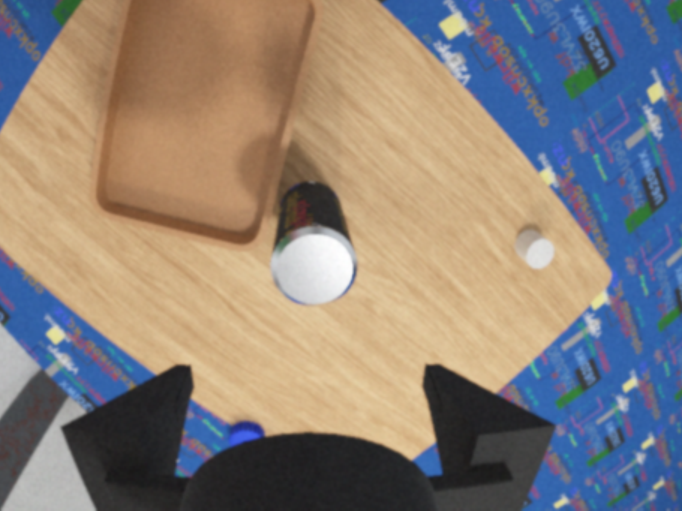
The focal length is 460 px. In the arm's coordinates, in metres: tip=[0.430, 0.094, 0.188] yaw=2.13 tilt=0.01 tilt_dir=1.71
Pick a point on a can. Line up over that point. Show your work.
Can: pixel (312, 246)
Going straight down, the gripper lands at: (305, 260)
Gap right in the picture ≈ 0.004 m
Gap up in the picture ≈ 0.008 m
Picture right, in the arm's axes = (cos(yaw), sin(yaw)) = (cos(2.13), sin(2.13)) = (-0.531, 0.848)
Picture up, in the arm's axes = (-sin(yaw), cos(yaw)) = (-0.848, -0.531)
Move = gap right · picture right + gap up · picture up = 0.004 · (-0.531, 0.848) + 0.008 · (-0.848, -0.531) = (-0.009, -0.001) m
New position = tip + move = (0.430, 0.094) + (-0.009, -0.001) = (0.421, 0.093) m
Length of the move = √((-0.009)² + (-0.001)²) = 0.009 m
Already lined up (within 0.02 m)? 0.009 < 0.02, so yes
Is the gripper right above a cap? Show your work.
Cap: pixel (534, 249)
Going straight down, the gripper lands at: (305, 260)
Gap right in the picture ≈ 0.209 m
Gap up in the picture ≈ -0.035 m (measured parallel to the ground, though from here the point appears above the landing spot)
Picture right, in the arm's axes = (cos(yaw), sin(yaw)) = (cos(2.13), sin(2.13)) = (-0.531, 0.848)
Picture up, in the arm's axes = (-sin(yaw), cos(yaw)) = (-0.848, -0.531)
Move = gap right · picture right + gap up · picture up = 0.209 · (-0.531, 0.848) + (-0.035) · (-0.848, -0.531) = (-0.081, 0.196) m
New position = tip + move = (0.430, 0.094) + (-0.081, 0.196) = (0.349, 0.290) m
Length of the move = √((-0.081)² + 0.196²) = 0.212 m
Lined up (within 0.02 m)? 0.212 ≥ 0.02, so no
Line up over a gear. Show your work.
Gear: pixel (245, 432)
Going straight down, the gripper lands at: (305, 260)
Gap right in the picture ≈ -0.065 m
Gap up in the picture ≈ -0.249 m
Picture right, in the arm's axes = (cos(yaw), sin(yaw)) = (cos(2.13), sin(2.13)) = (-0.531, 0.848)
Picture up, in the arm's axes = (-sin(yaw), cos(yaw)) = (-0.848, -0.531)
Move = gap right · picture right + gap up · picture up = -0.065 · (-0.531, 0.848) + (-0.249) · (-0.848, -0.531) = (0.246, 0.077) m
New position = tip + move = (0.430, 0.094) + (0.246, 0.077) = (0.676, 0.171) m
Length of the move = √(0.246² + 0.077²) = 0.258 m
Already lined up (within 0.02 m)? 0.258 ≥ 0.02, so no
